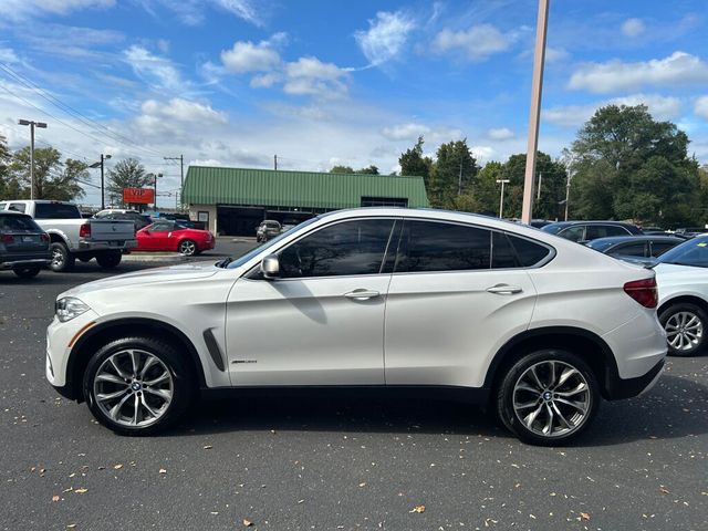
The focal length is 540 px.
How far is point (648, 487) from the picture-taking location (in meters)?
3.44

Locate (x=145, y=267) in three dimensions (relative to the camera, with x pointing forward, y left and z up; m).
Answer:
(16.36, 6.37, -0.05)

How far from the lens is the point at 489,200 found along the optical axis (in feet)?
227

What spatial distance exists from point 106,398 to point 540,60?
29.3ft

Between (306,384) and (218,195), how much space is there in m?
43.1

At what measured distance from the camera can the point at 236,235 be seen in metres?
46.3

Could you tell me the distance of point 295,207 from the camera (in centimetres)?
4606

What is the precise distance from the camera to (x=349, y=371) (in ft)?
12.9

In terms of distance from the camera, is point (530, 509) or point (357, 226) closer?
point (530, 509)

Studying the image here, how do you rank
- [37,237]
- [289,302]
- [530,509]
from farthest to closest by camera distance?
1. [37,237]
2. [289,302]
3. [530,509]

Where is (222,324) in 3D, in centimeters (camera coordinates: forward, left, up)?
(388, 95, -43)

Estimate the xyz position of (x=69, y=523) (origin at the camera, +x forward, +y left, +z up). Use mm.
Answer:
(2877, 1529, -1387)

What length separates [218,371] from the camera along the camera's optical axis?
3.93 meters

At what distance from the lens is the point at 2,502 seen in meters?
3.06

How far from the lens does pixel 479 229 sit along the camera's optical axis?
4.09m

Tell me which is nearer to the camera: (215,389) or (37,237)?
(215,389)

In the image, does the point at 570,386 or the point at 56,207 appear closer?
the point at 570,386

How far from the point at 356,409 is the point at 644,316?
240 cm

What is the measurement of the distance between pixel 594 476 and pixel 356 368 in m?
1.74

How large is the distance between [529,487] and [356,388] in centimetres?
132

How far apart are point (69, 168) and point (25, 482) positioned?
230 ft

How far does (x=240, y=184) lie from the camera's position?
45938 millimetres

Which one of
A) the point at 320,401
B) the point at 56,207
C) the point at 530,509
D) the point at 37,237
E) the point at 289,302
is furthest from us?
the point at 56,207
